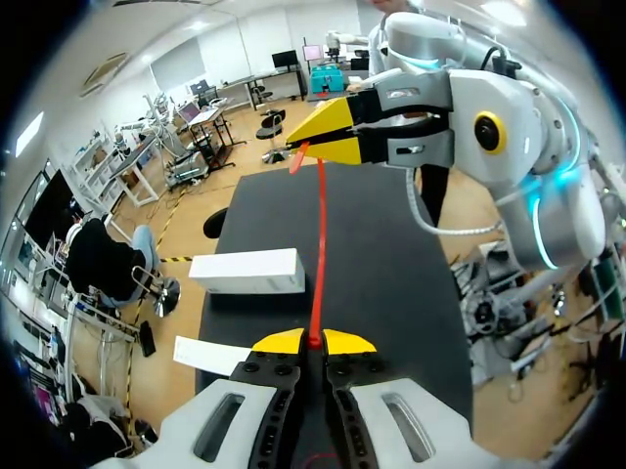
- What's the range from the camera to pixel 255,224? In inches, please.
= 25.9
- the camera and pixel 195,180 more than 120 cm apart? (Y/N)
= Y.
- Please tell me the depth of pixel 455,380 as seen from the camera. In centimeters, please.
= 31.7
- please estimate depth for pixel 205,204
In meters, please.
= 2.046
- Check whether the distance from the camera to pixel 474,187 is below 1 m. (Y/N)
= N.
